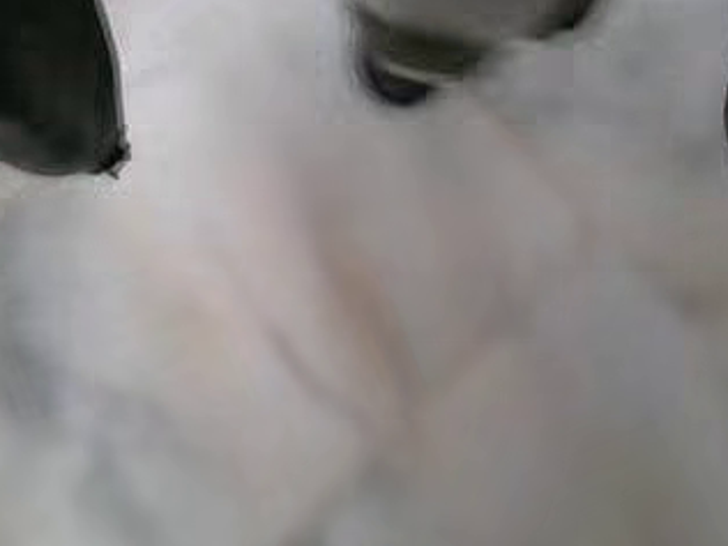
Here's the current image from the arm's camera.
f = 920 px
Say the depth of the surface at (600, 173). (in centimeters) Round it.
60 centimeters

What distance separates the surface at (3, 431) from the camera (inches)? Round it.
23 inches

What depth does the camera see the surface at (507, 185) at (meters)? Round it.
0.59 meters

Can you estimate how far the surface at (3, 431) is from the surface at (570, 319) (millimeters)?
369 millimeters

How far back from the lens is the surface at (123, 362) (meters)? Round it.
0.59 meters

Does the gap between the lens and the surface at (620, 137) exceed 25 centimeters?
Yes

